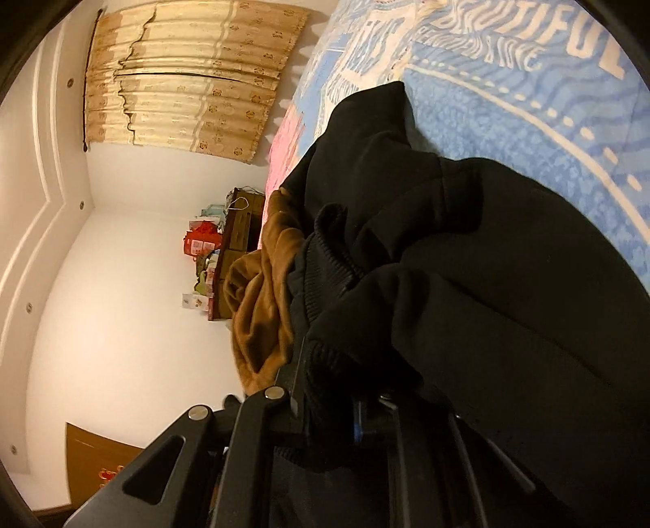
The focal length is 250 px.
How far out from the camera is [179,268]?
208.0 centimetres

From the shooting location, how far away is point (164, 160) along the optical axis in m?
1.819

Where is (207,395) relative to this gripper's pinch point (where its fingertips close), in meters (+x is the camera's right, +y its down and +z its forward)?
(-0.938, 0.868, 1.454)

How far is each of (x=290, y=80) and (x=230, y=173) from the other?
1.056 metres

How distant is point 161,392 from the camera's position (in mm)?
1424

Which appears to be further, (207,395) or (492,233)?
(207,395)

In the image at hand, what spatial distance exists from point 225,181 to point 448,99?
97.48 inches

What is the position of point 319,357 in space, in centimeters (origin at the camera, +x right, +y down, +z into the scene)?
(-0.3, 2.5, 7.3)

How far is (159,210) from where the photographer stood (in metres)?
2.256

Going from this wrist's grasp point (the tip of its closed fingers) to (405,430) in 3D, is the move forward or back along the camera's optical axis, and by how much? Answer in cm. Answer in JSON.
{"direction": "back", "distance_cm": 7.5}

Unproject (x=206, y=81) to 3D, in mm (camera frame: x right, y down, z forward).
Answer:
(-986, -1562, 1332)

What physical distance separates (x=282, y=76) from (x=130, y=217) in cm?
218.8

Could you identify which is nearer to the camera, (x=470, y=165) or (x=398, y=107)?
(x=470, y=165)

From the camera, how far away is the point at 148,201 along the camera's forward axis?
6.950 feet

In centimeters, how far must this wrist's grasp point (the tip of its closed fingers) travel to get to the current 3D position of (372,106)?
18.1

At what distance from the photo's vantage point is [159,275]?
6.382ft

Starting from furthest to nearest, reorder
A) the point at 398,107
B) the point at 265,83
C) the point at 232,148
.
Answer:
the point at 232,148 → the point at 265,83 → the point at 398,107

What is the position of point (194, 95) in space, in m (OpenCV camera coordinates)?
(-1.113, -1.493, 1.405)

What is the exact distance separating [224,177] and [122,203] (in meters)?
1.369

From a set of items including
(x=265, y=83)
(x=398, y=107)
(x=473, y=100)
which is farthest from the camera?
(x=265, y=83)

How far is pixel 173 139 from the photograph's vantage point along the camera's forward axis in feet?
5.487

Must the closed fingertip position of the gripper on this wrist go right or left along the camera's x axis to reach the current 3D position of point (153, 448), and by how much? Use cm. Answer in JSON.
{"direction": "left", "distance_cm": 4.9}

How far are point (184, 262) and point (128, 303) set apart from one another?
2.291 feet

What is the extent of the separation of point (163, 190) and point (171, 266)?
84.1cm

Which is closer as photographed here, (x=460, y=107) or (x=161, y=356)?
(x=460, y=107)

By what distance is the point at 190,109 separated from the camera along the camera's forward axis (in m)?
1.498

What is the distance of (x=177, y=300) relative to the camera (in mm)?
1905
